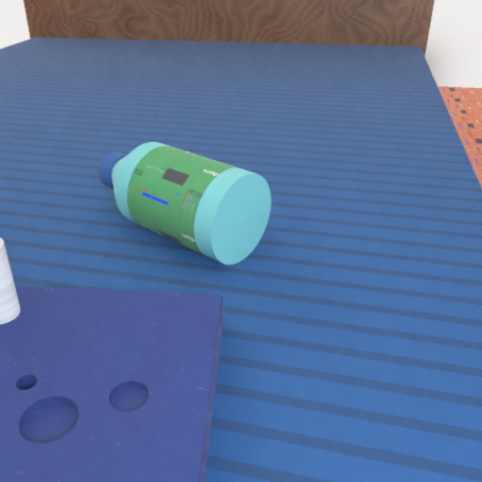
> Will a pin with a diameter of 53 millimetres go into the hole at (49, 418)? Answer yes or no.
no
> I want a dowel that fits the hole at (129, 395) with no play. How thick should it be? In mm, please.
approximately 18 millimetres
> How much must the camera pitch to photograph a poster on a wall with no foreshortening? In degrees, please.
approximately 31 deg
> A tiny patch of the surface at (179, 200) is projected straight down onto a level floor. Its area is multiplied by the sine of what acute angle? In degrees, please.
approximately 29 deg
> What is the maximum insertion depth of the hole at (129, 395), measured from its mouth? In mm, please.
approximately 4 millimetres
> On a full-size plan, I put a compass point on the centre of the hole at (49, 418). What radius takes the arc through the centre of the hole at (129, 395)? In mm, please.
approximately 35 millimetres
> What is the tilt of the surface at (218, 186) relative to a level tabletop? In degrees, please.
approximately 29 deg
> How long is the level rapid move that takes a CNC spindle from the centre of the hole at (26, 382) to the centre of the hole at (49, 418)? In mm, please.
approximately 27 millimetres
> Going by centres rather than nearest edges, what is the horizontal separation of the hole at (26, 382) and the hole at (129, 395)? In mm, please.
approximately 50 millimetres
